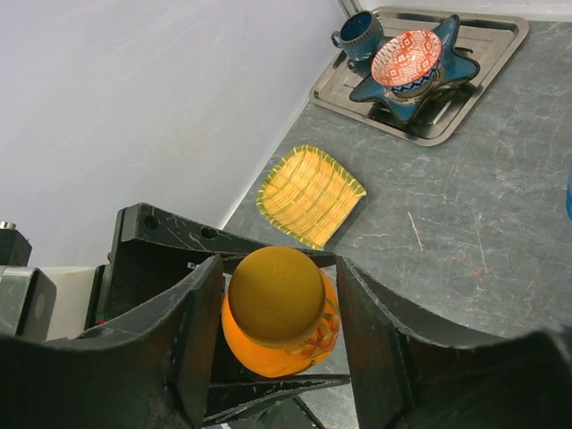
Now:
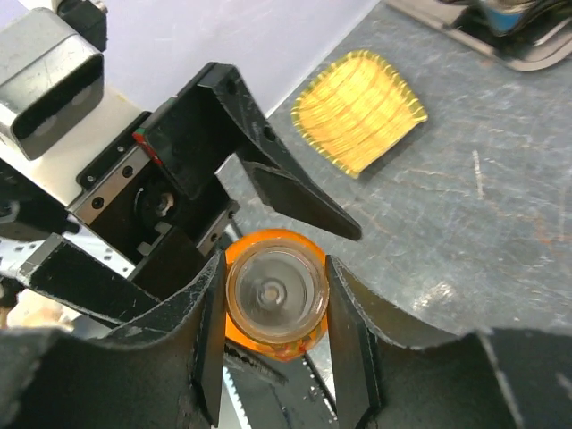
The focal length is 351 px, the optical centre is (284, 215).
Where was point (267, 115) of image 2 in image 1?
[234, 208]
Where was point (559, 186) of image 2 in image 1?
[474, 230]
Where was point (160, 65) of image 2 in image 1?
[136, 185]
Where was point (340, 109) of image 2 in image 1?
[296, 194]
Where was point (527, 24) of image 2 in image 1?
[421, 111]
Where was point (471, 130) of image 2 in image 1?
[402, 196]
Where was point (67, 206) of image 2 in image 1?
hidden
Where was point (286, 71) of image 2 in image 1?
[244, 167]
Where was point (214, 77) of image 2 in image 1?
moved
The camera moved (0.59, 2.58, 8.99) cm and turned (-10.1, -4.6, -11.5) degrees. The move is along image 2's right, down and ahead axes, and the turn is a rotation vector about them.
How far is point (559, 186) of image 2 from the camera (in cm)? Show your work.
In image 1: (474, 230)
Lens distortion: small
Corrected for the turn = (474, 230) rotated by (10.1, 4.6, 11.5) degrees = (511, 210)
Disparity in x = 511 - 559 = -48 px
Pixels from centre = 511 - 284 = 227 px
Depth = (focal length × move right - pixels from centre × move ahead) / disparity = (351 × 0.59 - 227 × 8.99) / (-48) = (207.09 - 2040.73) / (-48) = -1833.64 / (-48) = 38.2 cm
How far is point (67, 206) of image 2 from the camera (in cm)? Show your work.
In image 1: hidden, so can't triangulate
Estimated depth ≈ 15.9 cm
